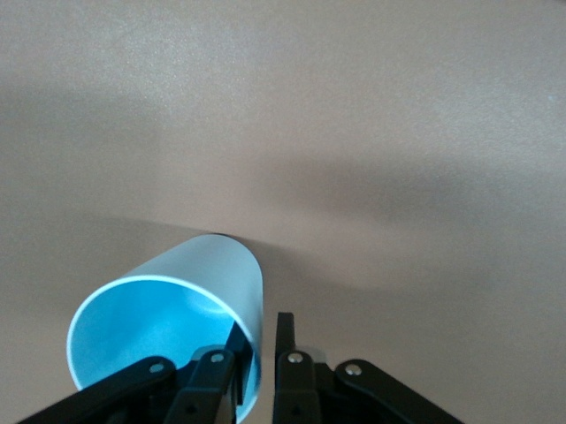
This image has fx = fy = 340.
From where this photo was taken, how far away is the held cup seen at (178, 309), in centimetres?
20.4 cm.
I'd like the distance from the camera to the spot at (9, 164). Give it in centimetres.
19.8 cm.
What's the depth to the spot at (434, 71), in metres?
0.180 m.
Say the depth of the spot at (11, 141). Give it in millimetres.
195 mm.
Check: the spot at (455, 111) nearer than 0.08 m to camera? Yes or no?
No.
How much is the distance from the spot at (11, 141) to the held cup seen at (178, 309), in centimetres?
13.6 cm.
